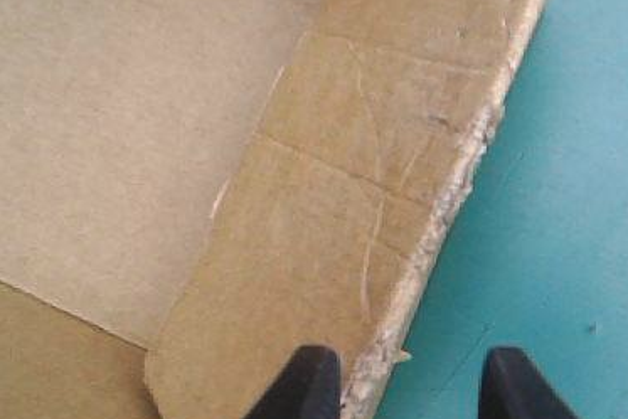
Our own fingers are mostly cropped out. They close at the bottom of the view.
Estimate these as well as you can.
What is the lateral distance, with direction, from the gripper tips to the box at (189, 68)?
3.1 in left.
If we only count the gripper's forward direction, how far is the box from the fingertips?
7.7 in.
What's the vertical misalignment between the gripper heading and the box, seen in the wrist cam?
0.3 in up.
